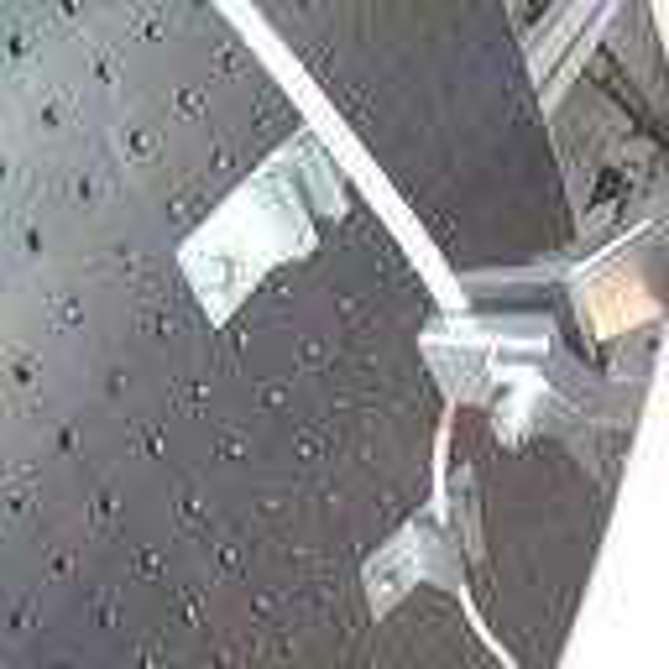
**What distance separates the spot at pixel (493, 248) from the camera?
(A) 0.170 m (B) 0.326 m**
B

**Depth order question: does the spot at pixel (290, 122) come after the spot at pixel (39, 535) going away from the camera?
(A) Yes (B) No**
A

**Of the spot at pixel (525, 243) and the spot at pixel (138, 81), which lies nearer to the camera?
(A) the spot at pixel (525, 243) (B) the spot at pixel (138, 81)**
B

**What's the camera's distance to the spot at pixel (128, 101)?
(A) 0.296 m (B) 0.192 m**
B

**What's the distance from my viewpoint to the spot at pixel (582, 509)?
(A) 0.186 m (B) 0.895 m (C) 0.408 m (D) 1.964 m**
C

